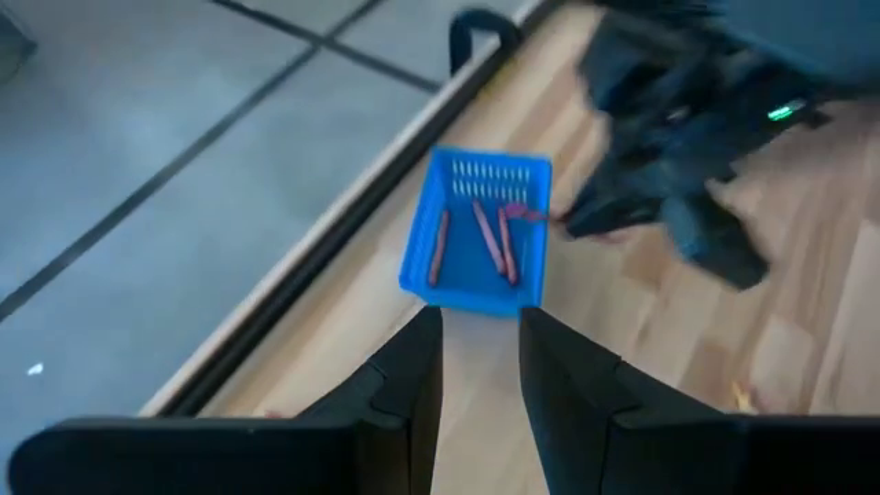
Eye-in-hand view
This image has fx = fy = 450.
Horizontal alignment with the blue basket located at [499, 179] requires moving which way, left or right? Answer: Right.
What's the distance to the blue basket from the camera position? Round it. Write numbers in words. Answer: Forty-four centimetres.
